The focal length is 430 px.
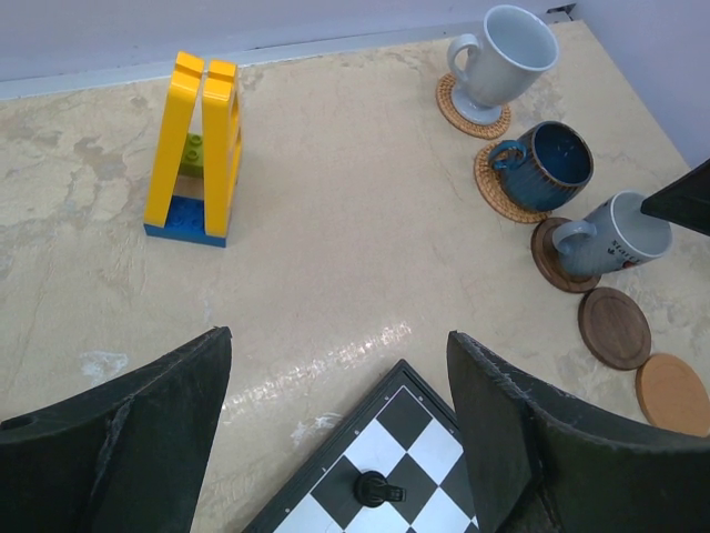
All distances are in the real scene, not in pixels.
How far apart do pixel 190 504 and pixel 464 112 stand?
487 millimetres

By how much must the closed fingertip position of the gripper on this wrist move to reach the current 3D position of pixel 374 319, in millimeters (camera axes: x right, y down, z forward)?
(19, 19, 239)

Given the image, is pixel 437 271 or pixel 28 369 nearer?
pixel 28 369

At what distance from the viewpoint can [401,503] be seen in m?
0.317

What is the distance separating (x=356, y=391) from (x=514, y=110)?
1.327 feet

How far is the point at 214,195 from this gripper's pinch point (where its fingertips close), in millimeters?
210

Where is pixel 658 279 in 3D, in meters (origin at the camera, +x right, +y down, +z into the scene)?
(0.352, 0.011, 0.509)

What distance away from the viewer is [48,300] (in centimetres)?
31.8

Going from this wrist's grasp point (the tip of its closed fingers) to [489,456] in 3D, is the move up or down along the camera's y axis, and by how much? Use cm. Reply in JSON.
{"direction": "down", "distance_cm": 2.0}

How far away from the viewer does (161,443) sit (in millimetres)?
96

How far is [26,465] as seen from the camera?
0.187 ft

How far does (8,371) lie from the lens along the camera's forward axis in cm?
29.5

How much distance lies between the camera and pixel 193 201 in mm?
356

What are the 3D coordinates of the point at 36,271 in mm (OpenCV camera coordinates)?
(-246, 1, 322)

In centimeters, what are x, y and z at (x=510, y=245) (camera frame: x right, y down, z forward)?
(15.9, -2.6, 46.2)

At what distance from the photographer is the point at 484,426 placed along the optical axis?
106 mm

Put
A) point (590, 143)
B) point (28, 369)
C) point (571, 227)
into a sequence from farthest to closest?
1. point (590, 143)
2. point (571, 227)
3. point (28, 369)

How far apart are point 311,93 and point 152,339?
0.964ft

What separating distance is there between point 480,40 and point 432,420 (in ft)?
1.181

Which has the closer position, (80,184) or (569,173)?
(80,184)

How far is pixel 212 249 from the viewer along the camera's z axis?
0.368 metres

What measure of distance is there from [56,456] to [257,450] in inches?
11.12

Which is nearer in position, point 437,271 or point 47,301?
point 47,301

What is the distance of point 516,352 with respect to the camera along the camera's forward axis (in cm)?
41.6

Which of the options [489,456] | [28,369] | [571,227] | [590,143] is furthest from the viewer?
[590,143]

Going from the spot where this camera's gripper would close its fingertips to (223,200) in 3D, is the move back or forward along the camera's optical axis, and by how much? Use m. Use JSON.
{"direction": "forward", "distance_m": 0.171}

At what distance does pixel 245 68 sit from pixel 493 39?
0.265m
